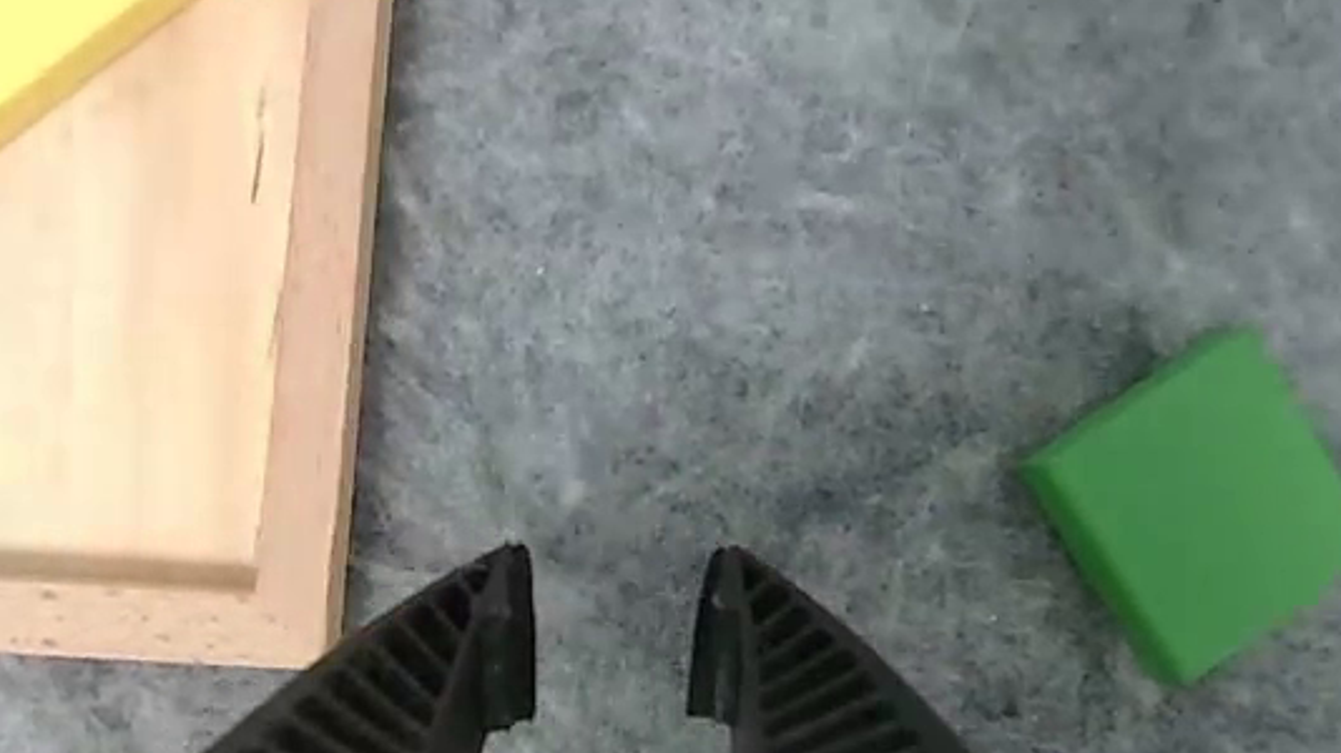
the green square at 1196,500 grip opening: 0.038 m
